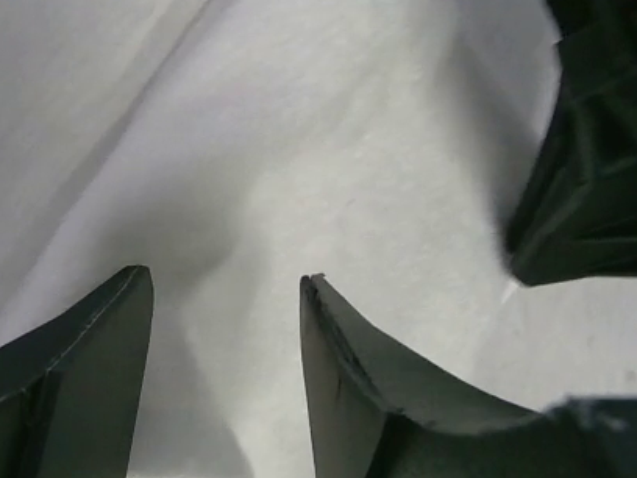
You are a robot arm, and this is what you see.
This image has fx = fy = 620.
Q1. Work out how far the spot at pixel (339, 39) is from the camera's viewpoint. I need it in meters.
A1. 0.202 meters

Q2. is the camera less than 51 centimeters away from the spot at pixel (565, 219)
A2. Yes

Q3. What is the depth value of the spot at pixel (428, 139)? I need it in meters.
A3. 0.238 meters

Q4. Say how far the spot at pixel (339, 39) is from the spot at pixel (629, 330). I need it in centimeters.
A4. 26.8 centimeters

